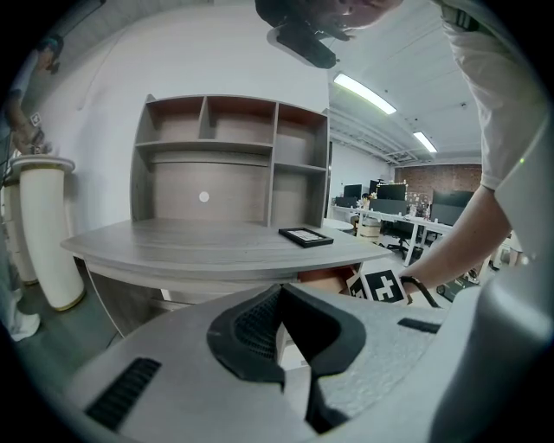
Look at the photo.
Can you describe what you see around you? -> A grey wooden desk with a shelf hutch stands against a white wall, and a dark rectangular object lies on top of it. A person's arm reaches in from the right near a black and white patterned marker, and another person is at the far left by a white pedestal. Behind them on the right is an office area with monitors, white tables and a brick wall.
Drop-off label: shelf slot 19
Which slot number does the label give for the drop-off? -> Slot 19
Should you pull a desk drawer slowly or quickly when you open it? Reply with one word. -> Slowly
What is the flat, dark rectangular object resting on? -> It is resting on top of the grey desk.
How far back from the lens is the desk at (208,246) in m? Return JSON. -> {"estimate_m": 0.300}
